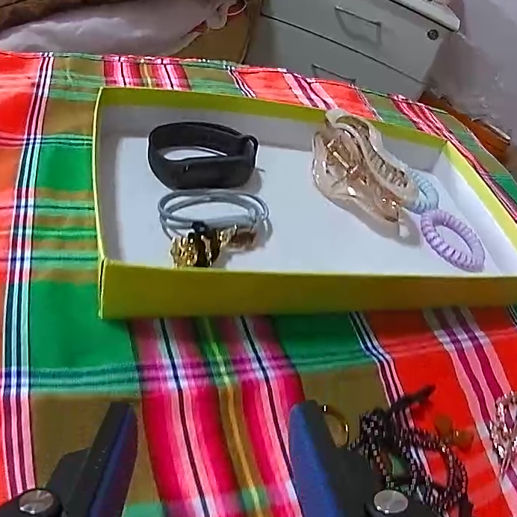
**Question:** Suppose the camera were aimed squarely at the black wristband located at (227, 170). Which way, left or right, should it pan to center the white nightstand located at (327, 22)?
A. left
B. right
**Answer:** B

**Question:** If the aim is to nudge the white nightstand located at (327, 22) so it ends up nearer the black wristband located at (227, 170), should the gripper contact the white nightstand located at (327, 22) on its left or right side from the camera's perspective?
A. left
B. right
**Answer:** B

**Question:** If the camera's far clipping plane were pulled steadily inward, which of the white nightstand located at (327, 22) or the black wristband located at (227, 170) would get clipped first?
A. the white nightstand
B. the black wristband
**Answer:** A

**Question:** Suppose a haze effect is added that grows stronger toward the bottom of the picture; which of the white nightstand located at (327, 22) or the black wristband located at (227, 170) looks hazier?
A. the black wristband
B. the white nightstand
**Answer:** A

**Question:** Suppose a leash fixed at the camera lets a toy go as far as the black wristband located at (227, 170) at most. Could the toy get to the white nightstand located at (327, 22)?
A. no
B. yes
**Answer:** A

